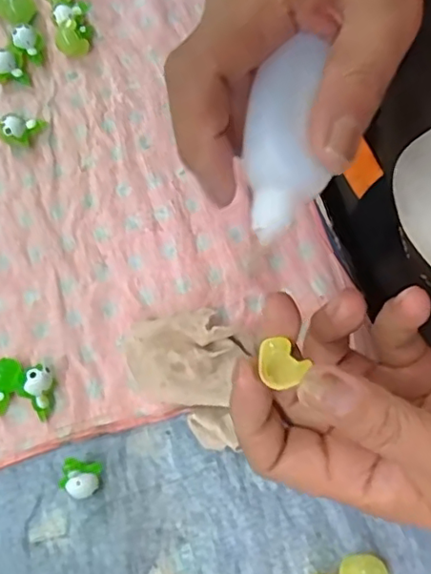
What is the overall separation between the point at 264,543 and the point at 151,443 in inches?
2.73

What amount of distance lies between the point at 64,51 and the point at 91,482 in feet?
0.830

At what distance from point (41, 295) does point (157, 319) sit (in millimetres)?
68

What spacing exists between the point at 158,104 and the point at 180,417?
184 mm

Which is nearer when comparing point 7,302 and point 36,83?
point 7,302

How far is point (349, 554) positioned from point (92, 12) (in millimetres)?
340

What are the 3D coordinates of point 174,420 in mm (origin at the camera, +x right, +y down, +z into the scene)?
(-21, 67, 298)

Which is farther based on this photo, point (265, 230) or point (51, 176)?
point (51, 176)

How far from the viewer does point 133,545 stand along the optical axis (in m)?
0.281

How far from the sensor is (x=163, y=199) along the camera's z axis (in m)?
0.334

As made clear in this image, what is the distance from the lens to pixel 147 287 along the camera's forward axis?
1.043 feet

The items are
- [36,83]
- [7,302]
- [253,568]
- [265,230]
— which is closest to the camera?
[265,230]

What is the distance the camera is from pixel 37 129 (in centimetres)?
33.6

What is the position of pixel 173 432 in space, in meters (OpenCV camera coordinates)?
(-0.021, 0.072, 0.297)

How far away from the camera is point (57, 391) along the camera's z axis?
29.9 centimetres

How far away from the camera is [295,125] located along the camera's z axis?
21.5 cm

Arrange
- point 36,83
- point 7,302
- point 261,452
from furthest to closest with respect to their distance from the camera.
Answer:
point 36,83, point 7,302, point 261,452

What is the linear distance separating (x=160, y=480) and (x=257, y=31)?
20.9 centimetres

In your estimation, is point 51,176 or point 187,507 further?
point 51,176

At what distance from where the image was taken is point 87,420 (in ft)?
0.968

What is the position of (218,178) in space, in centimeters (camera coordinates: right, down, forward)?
(0.1, -4.0, 21.0)

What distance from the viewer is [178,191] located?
335 mm

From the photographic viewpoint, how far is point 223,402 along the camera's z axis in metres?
0.278
